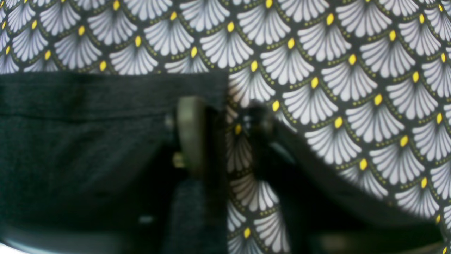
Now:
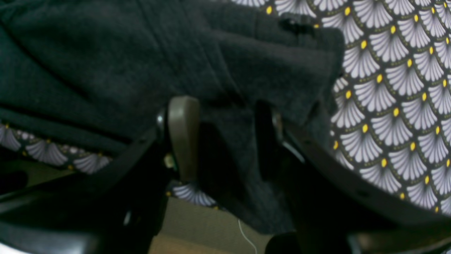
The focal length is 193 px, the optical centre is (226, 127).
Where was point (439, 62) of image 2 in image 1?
out of view
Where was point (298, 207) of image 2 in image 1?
on the gripper
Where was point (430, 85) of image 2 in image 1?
out of view
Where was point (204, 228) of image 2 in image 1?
out of view
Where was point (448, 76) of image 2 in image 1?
out of view
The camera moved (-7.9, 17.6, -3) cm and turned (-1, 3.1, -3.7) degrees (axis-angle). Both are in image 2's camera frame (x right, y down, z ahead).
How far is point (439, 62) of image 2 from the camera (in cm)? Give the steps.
In image 1: out of view, so can't triangulate
Depth ≈ 14.9 cm
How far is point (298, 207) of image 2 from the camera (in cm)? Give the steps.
In image 1: it moves with the camera, so can't triangulate
Depth ≈ 7.9 cm
